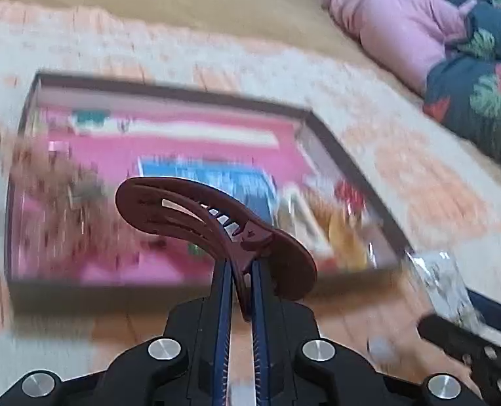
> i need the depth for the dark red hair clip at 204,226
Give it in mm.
144 millimeters.
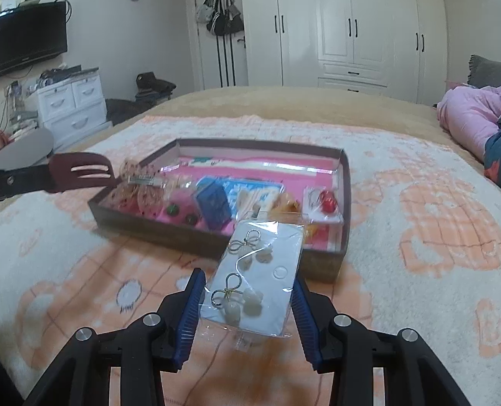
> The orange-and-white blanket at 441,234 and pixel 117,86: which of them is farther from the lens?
Pixel 117,86.
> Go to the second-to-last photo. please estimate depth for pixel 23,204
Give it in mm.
216 millimeters.
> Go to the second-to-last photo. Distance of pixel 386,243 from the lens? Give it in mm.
344 millimeters.
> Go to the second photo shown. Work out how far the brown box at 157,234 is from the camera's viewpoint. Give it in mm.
222 millimeters.
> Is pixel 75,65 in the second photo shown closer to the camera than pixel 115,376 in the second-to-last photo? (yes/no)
No.
